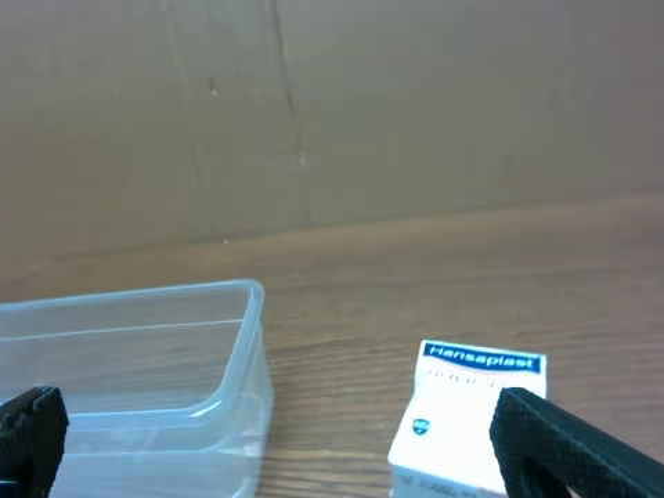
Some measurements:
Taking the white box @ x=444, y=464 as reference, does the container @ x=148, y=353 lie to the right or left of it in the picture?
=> left
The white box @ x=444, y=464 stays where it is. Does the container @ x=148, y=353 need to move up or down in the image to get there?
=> down
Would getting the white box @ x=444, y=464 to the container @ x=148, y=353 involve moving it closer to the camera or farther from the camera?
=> farther
